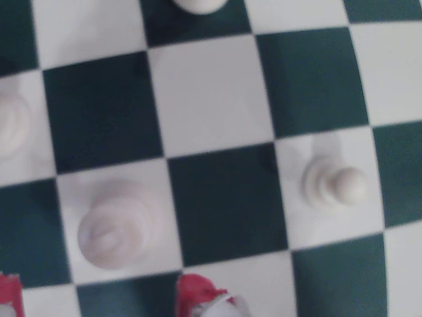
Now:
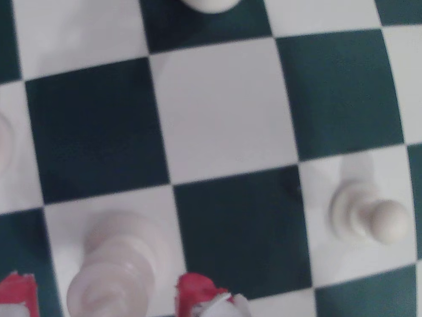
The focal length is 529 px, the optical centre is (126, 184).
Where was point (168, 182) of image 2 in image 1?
[162, 155]
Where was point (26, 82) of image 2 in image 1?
[43, 71]
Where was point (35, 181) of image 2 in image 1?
[49, 155]
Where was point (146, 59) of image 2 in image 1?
[145, 53]
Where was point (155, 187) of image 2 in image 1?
[151, 160]
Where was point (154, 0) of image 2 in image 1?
[152, 4]
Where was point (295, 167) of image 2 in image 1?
[271, 144]
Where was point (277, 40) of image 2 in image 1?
[256, 37]
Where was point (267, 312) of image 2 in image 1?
[249, 273]
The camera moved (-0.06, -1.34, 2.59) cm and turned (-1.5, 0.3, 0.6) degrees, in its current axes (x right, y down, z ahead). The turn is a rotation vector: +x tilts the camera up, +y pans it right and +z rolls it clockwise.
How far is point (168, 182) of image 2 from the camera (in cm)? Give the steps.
Same point in image 1: (162, 155)
Lens distortion: small
Without the rotation = (162, 155) rotated by (1.5, -0.3, -0.6) degrees = (159, 141)
Disparity in y = 141 - 182 = -41 px
Pixels from centre = 141 - 184 = -43 px
Depth = (focal length * move down - pixels from centre * move ahead) / disparity = (529 * (-1.34) - (-43) * 2.59) / (-41) = (-708.86 - (-111.37)) / (-41) = -597.49 / (-41) = 14.6 cm
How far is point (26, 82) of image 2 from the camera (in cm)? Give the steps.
Same point in image 1: (43, 71)
Lens distortion: small
Without the rotation = (43, 71) rotated by (1.5, -0.3, -0.6) degrees = (38, 57)
Disparity in y = 57 - 82 = -25 px
Pixels from centre = 57 - 184 = -127 px
Depth = (focal length * move down - pixels from centre * move ahead) / disparity = (529 * (-1.34) - (-127) * 2.59) / (-25) = (-708.86 - (-328.93)) / (-25) = -379.93 / (-25) = 15.2 cm
